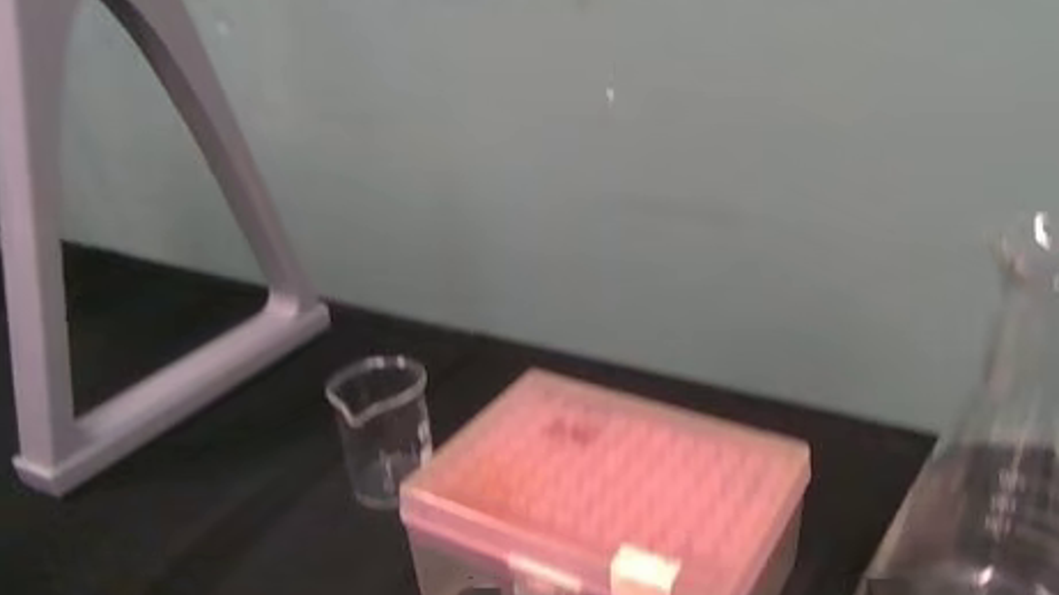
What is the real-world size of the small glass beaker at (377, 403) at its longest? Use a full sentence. The span of the small glass beaker at (377, 403) along its longest direction is 62 mm.
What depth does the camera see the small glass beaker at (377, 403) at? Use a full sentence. Relative to the camera, the small glass beaker at (377, 403) sits at a depth of 374 mm.
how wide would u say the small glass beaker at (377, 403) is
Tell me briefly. The small glass beaker at (377, 403) measures 33 mm across.
